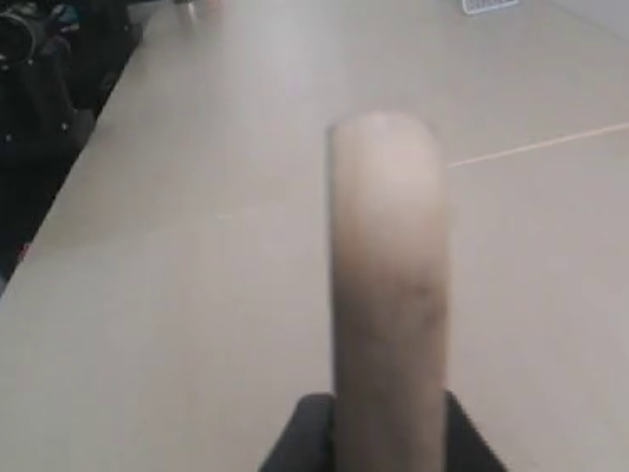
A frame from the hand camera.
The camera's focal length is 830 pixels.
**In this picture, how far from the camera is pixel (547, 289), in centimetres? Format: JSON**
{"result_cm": 57.4}

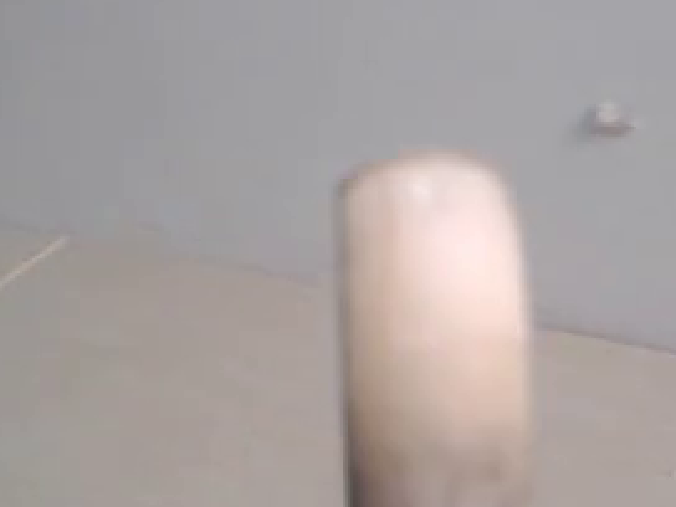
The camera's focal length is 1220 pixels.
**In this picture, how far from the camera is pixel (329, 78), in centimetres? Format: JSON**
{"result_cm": 63.8}

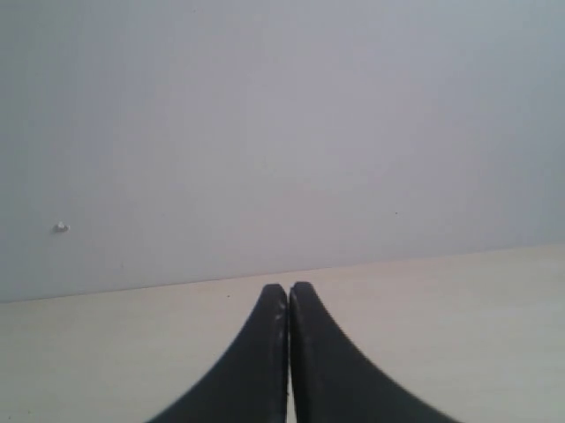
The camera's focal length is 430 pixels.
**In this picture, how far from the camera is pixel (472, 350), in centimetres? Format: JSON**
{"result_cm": 46.9}

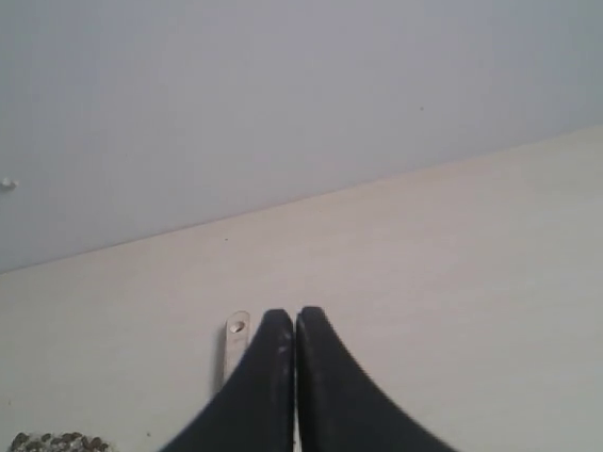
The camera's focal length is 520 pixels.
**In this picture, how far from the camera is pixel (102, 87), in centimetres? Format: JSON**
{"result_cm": 61.4}

